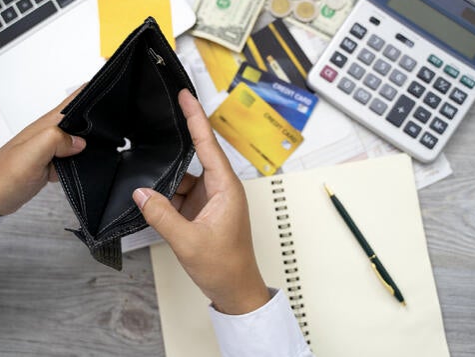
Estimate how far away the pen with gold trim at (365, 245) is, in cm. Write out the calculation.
Edge pixels: (324, 184), (403, 304)
Actual size ≈ 17.4 cm
Size in the image = sqrt((403 - 324)^2 + (304 - 184)^2) = 144 px
Focal length ≈ 510 px
Distance = focal length * actual size / size in the image = 510 * 17.4 / 144 = 61.6 cm
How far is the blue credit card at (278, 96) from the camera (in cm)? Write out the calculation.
Edge pixels: (235, 74), (311, 115)
Actual size ≈ 11.0 cm
Size in the image = sqrt((311 - 235)^2 + (115 - 74)^2) = 86 px
Distance = focal length * actual size / size in the image = 510 * 11.0 / 86 = 65.2 cm
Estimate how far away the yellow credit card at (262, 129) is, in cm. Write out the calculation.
Edge pixels: (223, 100), (287, 159)
Actual size ≈ 11.1 cm
Size in the image = sqrt((287 - 223)^2 + (159 - 100)^2) = 87 px
Distance = focal length * actual size / size in the image = 510 * 11.1 / 87 = 65.1 cm
